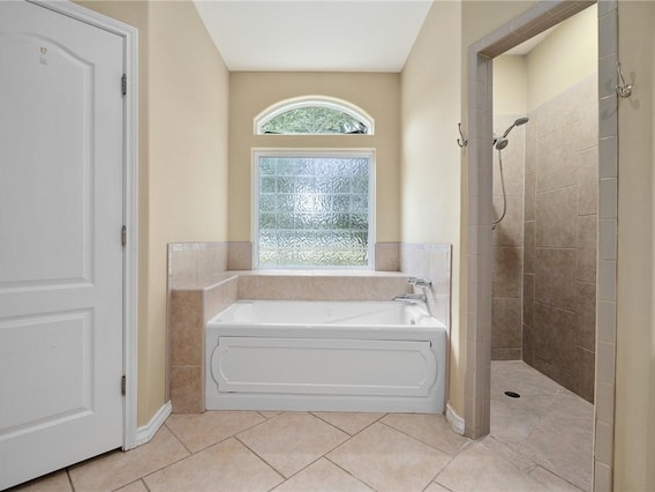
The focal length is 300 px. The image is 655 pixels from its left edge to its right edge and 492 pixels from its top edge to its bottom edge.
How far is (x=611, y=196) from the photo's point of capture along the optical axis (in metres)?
1.05

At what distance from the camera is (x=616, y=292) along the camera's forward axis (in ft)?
3.43

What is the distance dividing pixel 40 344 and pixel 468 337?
2.03 metres

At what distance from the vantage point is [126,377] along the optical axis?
149 cm

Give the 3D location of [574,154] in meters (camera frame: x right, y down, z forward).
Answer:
(1.76, -0.65, 2.15)

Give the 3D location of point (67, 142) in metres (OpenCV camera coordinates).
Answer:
(-1.17, -0.46, 1.33)

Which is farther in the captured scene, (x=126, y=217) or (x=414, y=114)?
(x=414, y=114)

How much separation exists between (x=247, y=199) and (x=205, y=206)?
2.10 feet

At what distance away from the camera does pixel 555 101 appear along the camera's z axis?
2280 millimetres

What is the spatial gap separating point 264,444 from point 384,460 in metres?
0.60

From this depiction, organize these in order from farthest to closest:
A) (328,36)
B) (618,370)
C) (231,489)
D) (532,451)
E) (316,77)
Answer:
(316,77) > (328,36) > (532,451) > (231,489) > (618,370)

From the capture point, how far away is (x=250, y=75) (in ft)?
9.48

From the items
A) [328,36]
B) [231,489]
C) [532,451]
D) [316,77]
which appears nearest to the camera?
[231,489]

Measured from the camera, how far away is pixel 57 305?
52.0 inches

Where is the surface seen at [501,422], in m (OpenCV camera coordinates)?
(1.01, 1.03, 1.76)

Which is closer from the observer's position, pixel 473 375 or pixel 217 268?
pixel 473 375

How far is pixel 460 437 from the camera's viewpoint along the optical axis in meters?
1.60

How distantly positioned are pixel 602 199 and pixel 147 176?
1983 millimetres

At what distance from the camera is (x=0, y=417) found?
1.21m

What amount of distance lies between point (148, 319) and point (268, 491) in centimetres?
99

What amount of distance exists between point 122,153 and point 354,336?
159 centimetres

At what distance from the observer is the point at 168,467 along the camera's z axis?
1.37 metres

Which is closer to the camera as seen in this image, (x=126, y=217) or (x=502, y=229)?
(x=126, y=217)
